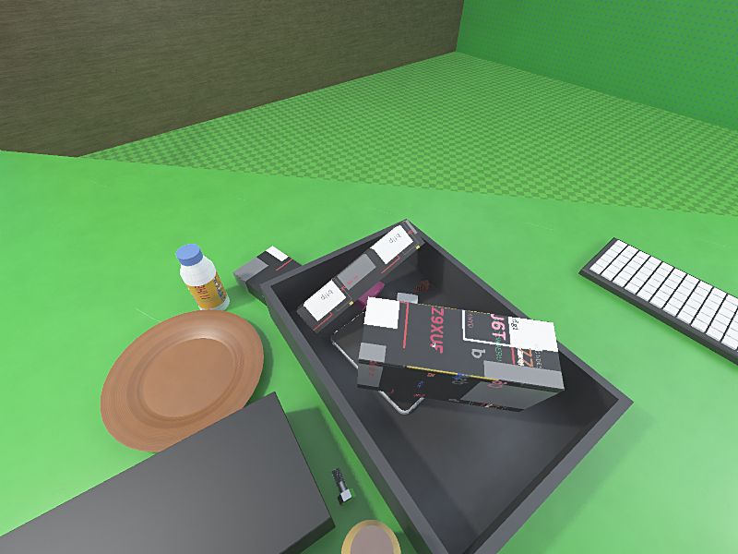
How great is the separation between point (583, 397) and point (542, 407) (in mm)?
49

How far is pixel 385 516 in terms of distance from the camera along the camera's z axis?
13.86 inches

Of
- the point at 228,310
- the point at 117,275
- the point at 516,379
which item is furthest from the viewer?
the point at 117,275

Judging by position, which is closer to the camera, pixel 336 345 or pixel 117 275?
pixel 336 345

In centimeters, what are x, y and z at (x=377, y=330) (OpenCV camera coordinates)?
(0.8, 4.9, 31.5)

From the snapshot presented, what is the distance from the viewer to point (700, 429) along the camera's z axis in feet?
1.361

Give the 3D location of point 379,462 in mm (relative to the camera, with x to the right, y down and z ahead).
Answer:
(10, 173, 319)

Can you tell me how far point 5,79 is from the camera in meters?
1.742

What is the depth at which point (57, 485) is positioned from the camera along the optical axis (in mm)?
368

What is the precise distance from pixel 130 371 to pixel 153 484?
18.7 cm

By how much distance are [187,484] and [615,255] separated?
705 millimetres

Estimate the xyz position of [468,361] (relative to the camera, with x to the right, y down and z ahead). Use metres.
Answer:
(0.088, 0.075, 0.302)

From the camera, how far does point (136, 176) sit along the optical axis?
2.579 feet

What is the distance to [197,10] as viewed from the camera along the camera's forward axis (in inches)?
82.58

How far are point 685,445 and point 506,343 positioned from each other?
0.298 meters

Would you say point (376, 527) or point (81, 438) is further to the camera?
point (81, 438)

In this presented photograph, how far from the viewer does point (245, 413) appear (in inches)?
14.14

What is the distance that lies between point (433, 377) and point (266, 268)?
0.349 meters

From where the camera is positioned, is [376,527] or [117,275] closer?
[376,527]

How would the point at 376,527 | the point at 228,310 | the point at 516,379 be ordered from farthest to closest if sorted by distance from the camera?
the point at 228,310, the point at 516,379, the point at 376,527

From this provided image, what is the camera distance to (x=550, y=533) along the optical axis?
0.344 m

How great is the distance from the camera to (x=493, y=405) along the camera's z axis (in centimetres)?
36.6

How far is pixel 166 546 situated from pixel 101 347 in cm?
31.5
